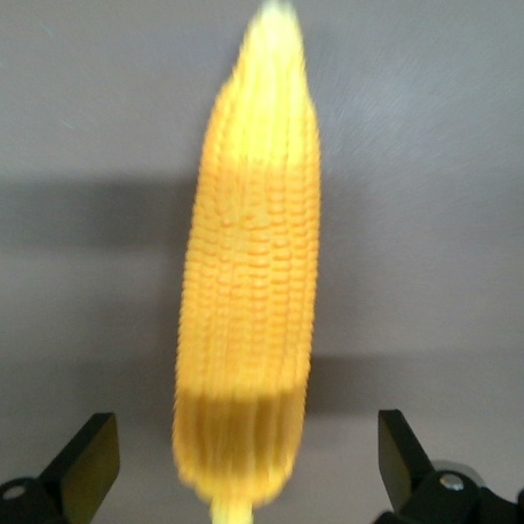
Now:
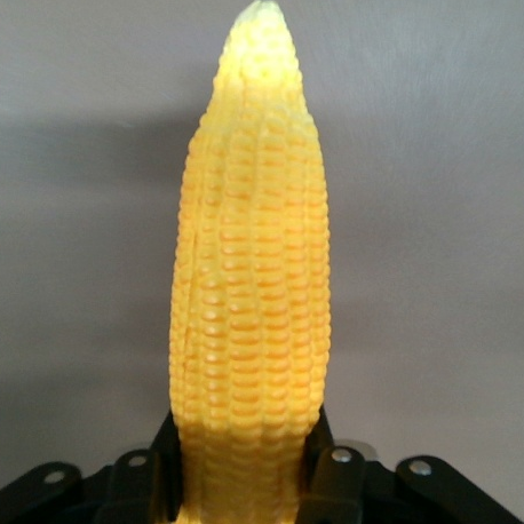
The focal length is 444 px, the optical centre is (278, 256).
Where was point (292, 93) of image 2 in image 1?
moved
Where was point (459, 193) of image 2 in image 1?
[393, 156]
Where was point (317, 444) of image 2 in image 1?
on the gripper
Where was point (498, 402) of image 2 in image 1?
[450, 418]
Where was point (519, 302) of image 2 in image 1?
[469, 292]
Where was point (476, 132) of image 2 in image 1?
[409, 81]
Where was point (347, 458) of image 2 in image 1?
on the gripper
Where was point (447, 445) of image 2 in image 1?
hidden
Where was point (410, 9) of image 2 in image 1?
out of view
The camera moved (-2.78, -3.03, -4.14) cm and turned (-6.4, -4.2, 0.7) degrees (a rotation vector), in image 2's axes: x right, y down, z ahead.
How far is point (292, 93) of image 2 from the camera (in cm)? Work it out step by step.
Match in image 1: it moved, so can't triangulate
Depth by eye ≈ 12.9 cm
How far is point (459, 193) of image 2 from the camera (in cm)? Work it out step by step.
Match in image 1: (393, 156)
Lens distortion: small
Without the rotation = (393, 156) rotated by (6.4, 4.2, -0.7) degrees = (431, 98)
Shift in y = 98 - 193 = -95 px
Pixels from centre = 98 - 256 = -158 px
Depth = (focal length * move down - pixels from centre * move ahead) / shift = (444 * (-3.03) - (-158) * (-4.14)) / (-95) = (-1345.32 - 654.12) / (-95) = -1999.44 / (-95) = 21.0 cm
